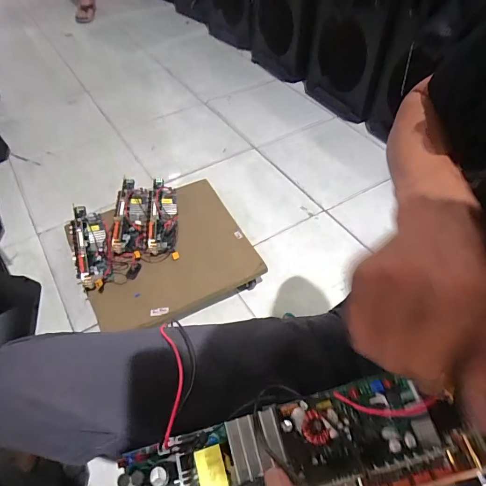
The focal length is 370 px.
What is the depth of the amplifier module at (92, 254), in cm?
94.2
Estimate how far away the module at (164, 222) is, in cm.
100.8
